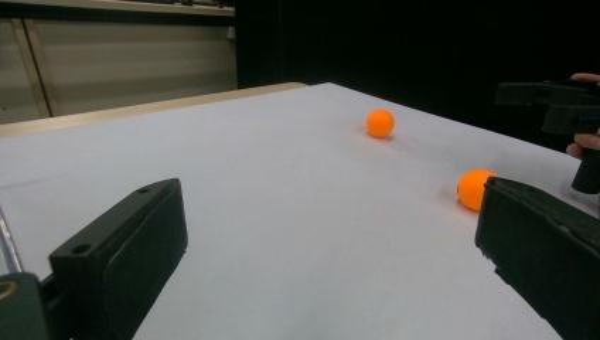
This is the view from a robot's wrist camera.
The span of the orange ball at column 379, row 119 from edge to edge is 3.9cm.
